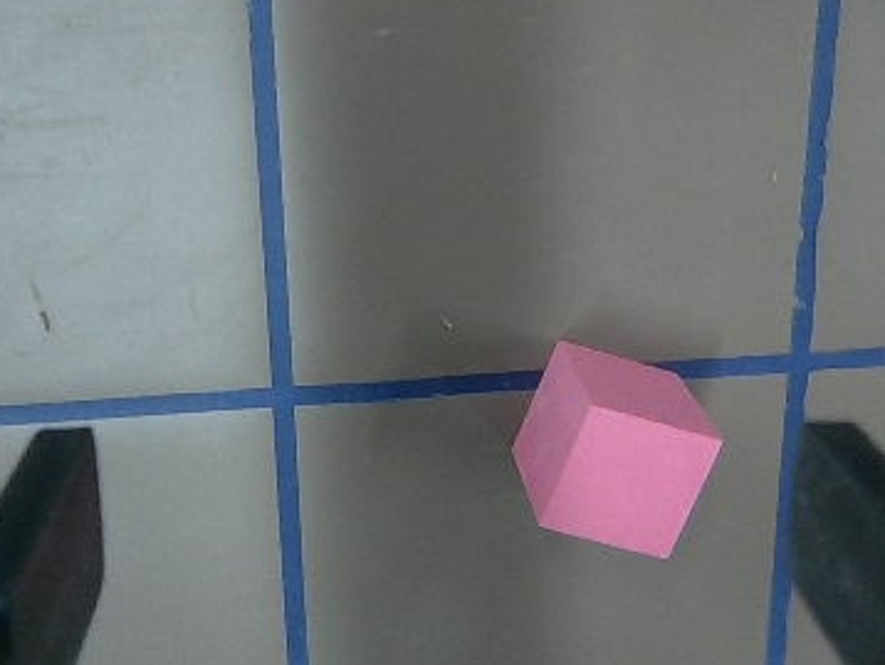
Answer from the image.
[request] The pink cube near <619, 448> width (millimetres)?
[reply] 82 mm
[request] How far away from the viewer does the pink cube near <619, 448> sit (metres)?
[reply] 0.47 m
